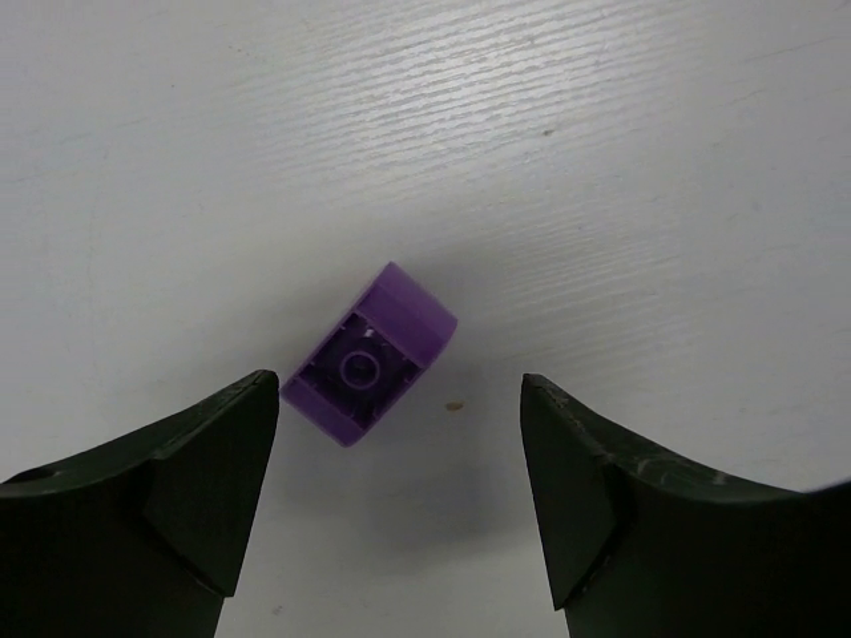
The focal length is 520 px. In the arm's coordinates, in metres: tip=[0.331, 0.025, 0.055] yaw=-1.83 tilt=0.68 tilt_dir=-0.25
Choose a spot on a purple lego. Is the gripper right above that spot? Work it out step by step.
Purple lego: pixel (396, 328)
Spot straight below the gripper: (400, 361)
Error right in the image ≈ -0.001 m
Error up in the image ≈ 0.011 m
Image right, in the arm's axes = (cos(yaw), sin(yaw)) = (cos(-1.83), sin(-1.83)) = (-0.256, -0.967)
Image up, in the arm's axes = (-sin(yaw), cos(yaw)) = (0.967, -0.256)
Move = error right × image right + error up × image up = -0.001 × (-0.256, -0.967) + 0.011 × (0.967, -0.256) = (0.011, -0.002) m
New position = tip + move = (0.331, 0.025) + (0.011, -0.002) = (0.342, 0.023) m
Length of the move = √(0.011² + (-0.002)²) = 0.011 m
Lined up (within 0.02 m)? 0.011 < 0.02, so yes
